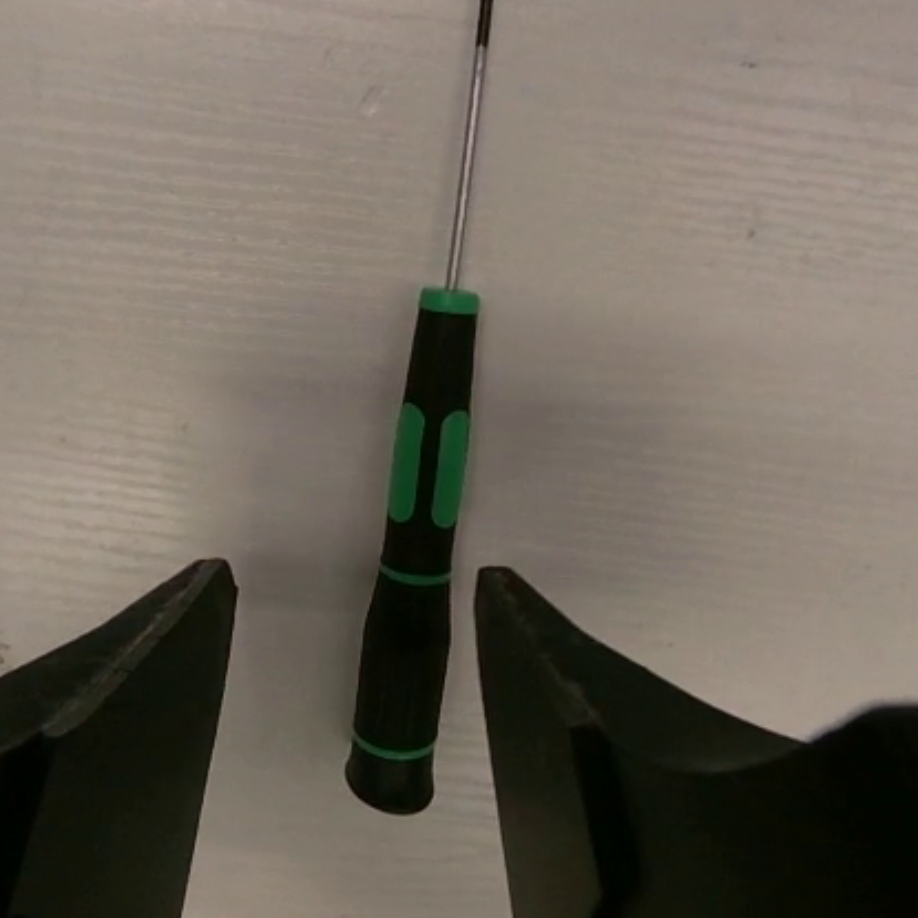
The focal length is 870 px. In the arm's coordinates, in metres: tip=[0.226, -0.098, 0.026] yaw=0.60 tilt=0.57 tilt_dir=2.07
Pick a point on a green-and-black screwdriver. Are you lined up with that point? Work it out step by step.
Green-and-black screwdriver: at (419, 565)
Going straight down, the gripper lands at: (351, 550)
Error right in the image ≈ 0.011 m
Error up in the image ≈ 0.001 m
Image right, in the arm's axes = (cos(yaw), sin(yaw)) = (cos(0.60), sin(0.60)) = (0.825, 0.565)
Image up, in the arm's axes = (-sin(yaw), cos(yaw)) = (-0.565, 0.825)
Move = error right * image right + error up * image up = 0.011 * (0.825, 0.565) + 0.001 * (-0.565, 0.825) = (0.009, 0.007) m
New position = tip + move = (0.226, -0.098) + (0.009, 0.007) = (0.235, -0.091) m
Length of the move = sqrt(0.009^2 + 0.007^2) = 0.011 m
Lined up (within 0.02 m)? 0.011 < 0.02, so yes
